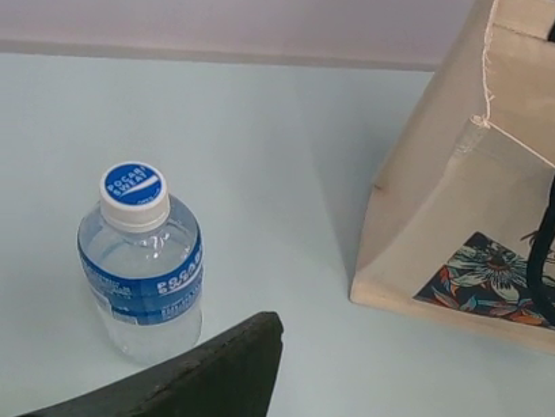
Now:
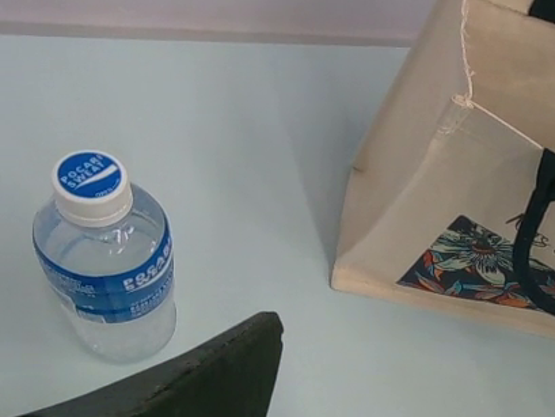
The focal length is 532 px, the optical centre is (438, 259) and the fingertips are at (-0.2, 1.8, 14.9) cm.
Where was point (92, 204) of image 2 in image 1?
[134, 211]
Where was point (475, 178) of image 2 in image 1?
[491, 196]
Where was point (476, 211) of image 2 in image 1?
[492, 228]
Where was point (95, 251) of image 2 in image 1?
[133, 255]
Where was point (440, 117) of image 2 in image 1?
[458, 136]
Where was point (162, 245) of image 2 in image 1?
[194, 252]
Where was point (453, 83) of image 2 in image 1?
[473, 105]
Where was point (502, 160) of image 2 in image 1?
[517, 179]
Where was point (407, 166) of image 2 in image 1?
[427, 184]
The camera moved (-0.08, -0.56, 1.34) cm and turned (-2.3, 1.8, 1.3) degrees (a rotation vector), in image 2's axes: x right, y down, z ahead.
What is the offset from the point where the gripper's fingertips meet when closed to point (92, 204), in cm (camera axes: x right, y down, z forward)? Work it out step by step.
Same point in image 1: (134, 211)
Lens distortion: small
Without the rotation = (134, 211) rotated by (2.3, -1.8, -1.3) degrees = (109, 196)
Parallax in x = 109 - 92 = 17 px
Pixels from centre = 109 - 438 = -329 px
Depth = (focal length * move right - pixels from centre * move ahead) / parallax = (532 * (-0.08) - (-329) * 1.34) / 17 = (-42.56 - (-440.86)) / 17 = 398.3 / 17 = 23.4 cm
Right of the camera: about -15.5 cm
Down from the camera: about -2.5 cm
From the fingertips = (right, down, depth) - fingertips = (-15.5, -2.5, 23.4) - (-0.2, 1.8, 14.9) = (-15.3, -4.3, 8.5) cm
Between the fingers? no
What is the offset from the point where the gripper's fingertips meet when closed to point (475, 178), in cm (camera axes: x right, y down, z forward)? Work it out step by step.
Same point in image 1: (491, 196)
Lens distortion: small
Without the rotation = (491, 196) rotated by (2.3, -1.8, -1.3) degrees = (473, 173)
Parallax in y = 173 - 178 = -5 px, too small to triangulate
Depth by eye: about 32.8 cm
Right of the camera = (x - centre x) * depth / focal length = (475 - 438) * 32.8 / 532 = 2.3 cm
Down from the camera = (y - centre y) * depth / focal length = (178 - 259) * 32.8 / 532 = -5.0 cm
From the fingertips = (right, down, depth) - fingertips = (2.3, -5.0, 32.8) - (-0.2, 1.8, 14.9) = (2.5, -6.8, 17.9) cm
Between the fingers? no
